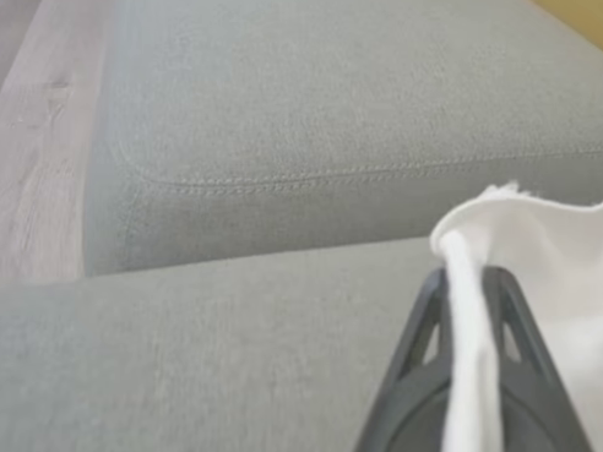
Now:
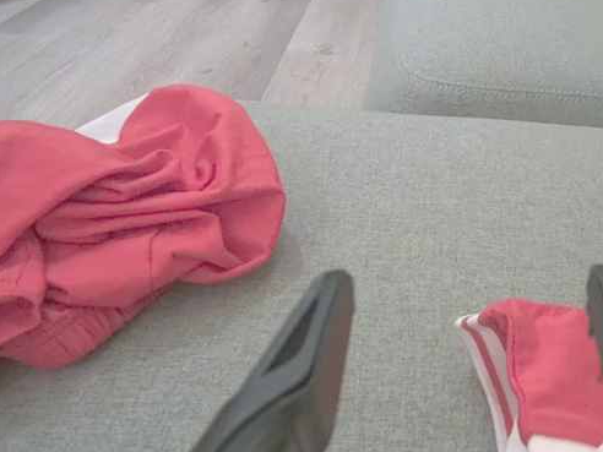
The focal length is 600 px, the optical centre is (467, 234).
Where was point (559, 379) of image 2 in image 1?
out of view
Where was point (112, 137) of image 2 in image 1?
out of view
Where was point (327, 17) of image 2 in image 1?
[60, 35]
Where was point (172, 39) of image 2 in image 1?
out of view
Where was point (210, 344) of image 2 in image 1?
out of view
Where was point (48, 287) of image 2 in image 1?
out of view
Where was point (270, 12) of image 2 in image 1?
out of view
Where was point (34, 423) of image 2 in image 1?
out of view
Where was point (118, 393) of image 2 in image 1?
out of view
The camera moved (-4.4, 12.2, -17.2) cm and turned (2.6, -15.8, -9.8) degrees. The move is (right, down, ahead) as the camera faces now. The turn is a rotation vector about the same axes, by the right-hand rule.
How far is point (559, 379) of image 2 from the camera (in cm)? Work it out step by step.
Same point in image 1: out of view, so can't triangulate
Depth ~ 21.0 cm
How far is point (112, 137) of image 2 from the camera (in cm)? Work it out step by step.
Same point in image 1: out of view, so can't triangulate
Depth ~ 33.0 cm
